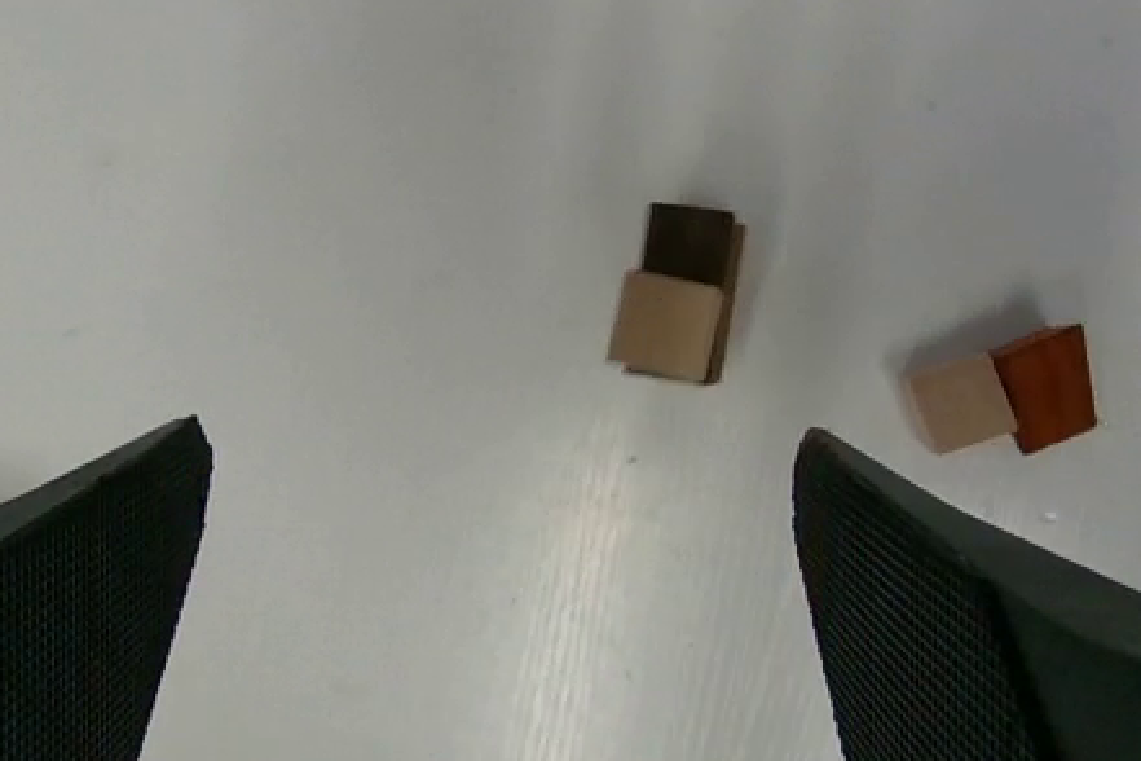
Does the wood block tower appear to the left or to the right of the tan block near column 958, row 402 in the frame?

Left

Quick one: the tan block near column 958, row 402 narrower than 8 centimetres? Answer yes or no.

Yes

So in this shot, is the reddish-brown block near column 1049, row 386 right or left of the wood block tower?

Right

